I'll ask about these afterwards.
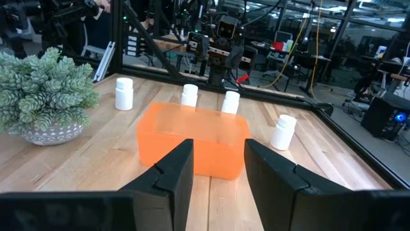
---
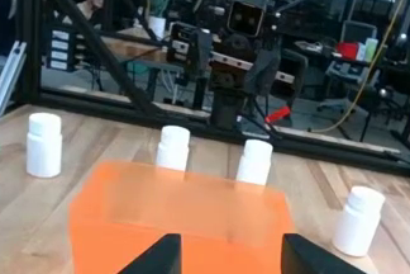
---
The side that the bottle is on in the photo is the right.
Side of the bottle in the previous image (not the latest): left.
